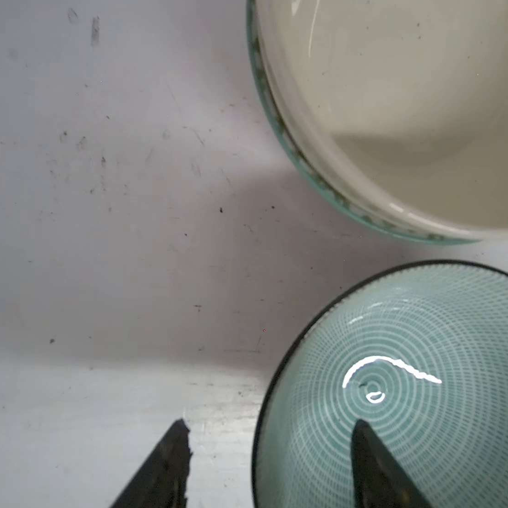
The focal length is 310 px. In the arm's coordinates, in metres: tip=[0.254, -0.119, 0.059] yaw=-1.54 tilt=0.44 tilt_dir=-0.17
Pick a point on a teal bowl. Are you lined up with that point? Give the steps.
Teal bowl: pixel (442, 353)
Where the gripper would land: (265, 436)
Gap right in the image ≈ 0.078 m
Gap up in the image ≈ 0.012 m
Image right, in the arm's axes = (cos(yaw), sin(yaw)) = (cos(-1.54), sin(-1.54)) = (0.031, -1.000)
Image up, in the arm's axes = (-sin(yaw), cos(yaw)) = (1.000, 0.031)
Move = gap right × image right + gap up × image up = 0.078 × (0.031, -1.000) + 0.012 × (1.000, 0.031) = (0.014, -0.078) m
Target = tip + move = (0.254, -0.119) + (0.014, -0.078) = (0.268, -0.197) m
Distance to move = √(0.014² + (-0.078)²) = 0.079 m
Lined up (within 0.02 m)? 0.079 ≥ 0.02, so no
